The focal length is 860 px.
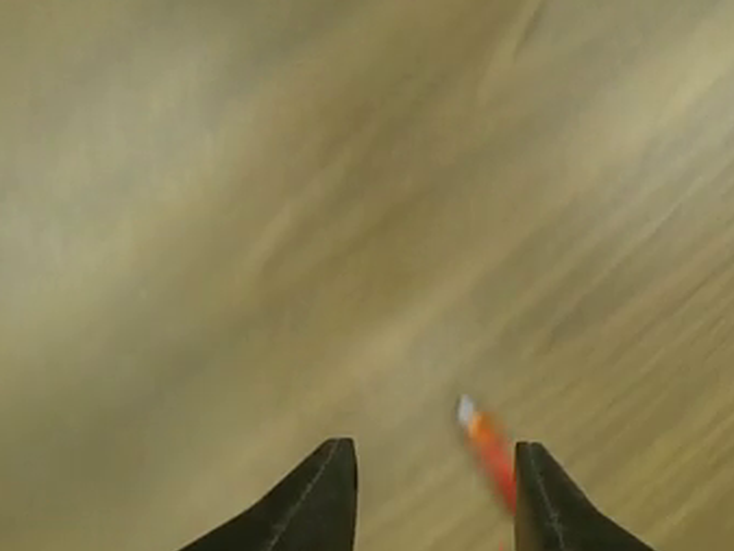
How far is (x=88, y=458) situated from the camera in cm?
26.7

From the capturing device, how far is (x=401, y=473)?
0.892ft

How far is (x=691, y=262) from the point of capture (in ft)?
0.872

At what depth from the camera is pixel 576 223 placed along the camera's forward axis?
0.861 ft

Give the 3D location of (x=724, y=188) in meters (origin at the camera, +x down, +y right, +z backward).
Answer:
(-0.028, 0.113, -0.263)

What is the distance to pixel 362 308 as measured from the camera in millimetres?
264

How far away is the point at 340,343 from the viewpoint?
26.5 centimetres

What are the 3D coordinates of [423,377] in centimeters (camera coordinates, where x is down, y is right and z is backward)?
(3.2, 1.8, -26.7)

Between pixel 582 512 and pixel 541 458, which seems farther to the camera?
pixel 541 458

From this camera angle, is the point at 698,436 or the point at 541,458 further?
the point at 698,436

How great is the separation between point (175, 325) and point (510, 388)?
105 millimetres

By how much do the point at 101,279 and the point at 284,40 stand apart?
0.087 m

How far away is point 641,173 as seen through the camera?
26.1cm

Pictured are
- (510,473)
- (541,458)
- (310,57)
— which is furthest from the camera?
(510,473)

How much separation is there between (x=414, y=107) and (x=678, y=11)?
8.5 centimetres

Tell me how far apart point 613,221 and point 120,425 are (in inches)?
6.45

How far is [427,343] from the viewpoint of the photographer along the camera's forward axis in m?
0.266

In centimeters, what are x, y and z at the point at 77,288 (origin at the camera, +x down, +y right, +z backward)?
(0.4, -8.3, -26.0)

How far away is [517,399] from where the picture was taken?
10.62 inches

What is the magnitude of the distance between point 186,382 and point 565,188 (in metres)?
0.130

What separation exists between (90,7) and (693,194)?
0.184 metres

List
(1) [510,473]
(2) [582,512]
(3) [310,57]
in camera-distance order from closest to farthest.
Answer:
(2) [582,512]
(3) [310,57]
(1) [510,473]
